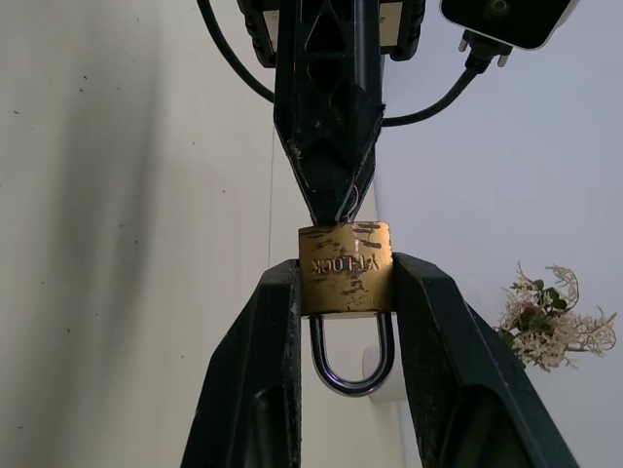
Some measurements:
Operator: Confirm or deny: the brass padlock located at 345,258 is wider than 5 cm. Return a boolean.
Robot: False
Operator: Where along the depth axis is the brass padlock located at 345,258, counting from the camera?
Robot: 93 mm.
